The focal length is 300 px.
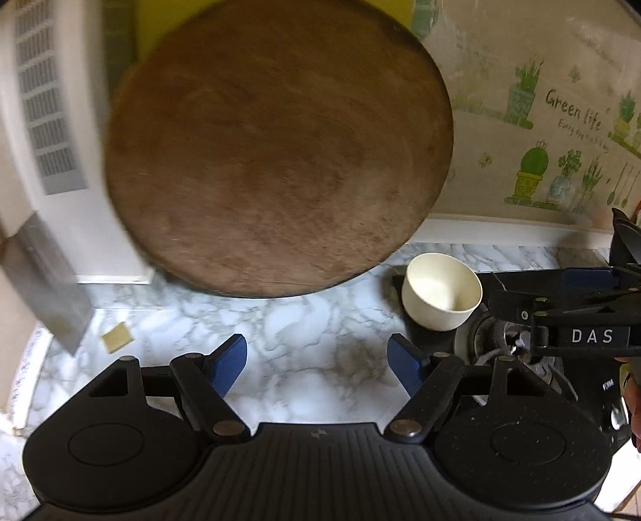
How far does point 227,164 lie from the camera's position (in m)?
0.268

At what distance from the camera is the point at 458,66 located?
336 mm

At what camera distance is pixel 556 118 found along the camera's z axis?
37.9 centimetres

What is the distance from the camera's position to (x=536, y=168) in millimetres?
453

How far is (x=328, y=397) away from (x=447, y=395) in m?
0.278

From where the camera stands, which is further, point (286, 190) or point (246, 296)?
point (246, 296)

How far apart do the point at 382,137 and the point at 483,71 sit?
9.99 inches

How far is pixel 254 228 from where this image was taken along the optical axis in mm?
331

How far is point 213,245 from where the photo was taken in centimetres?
33.5

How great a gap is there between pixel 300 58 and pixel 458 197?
390 millimetres

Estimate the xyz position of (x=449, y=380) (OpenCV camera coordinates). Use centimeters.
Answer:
(3.9, 3.6, 8.0)

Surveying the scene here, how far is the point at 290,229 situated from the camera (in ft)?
1.122

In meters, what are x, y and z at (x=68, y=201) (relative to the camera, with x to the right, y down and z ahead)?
(-0.306, -0.074, 0.265)

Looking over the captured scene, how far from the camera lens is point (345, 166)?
0.295 metres

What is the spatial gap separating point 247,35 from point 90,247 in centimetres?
32.2

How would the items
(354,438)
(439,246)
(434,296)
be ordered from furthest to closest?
(439,246) → (434,296) → (354,438)

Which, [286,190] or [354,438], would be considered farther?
[286,190]

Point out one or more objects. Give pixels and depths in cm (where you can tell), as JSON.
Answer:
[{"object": "bowl", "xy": [442, 294], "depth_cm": 42.5}, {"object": "round board", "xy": [276, 147], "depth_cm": 26.7}, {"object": "cleaver blade", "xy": [47, 290]}]
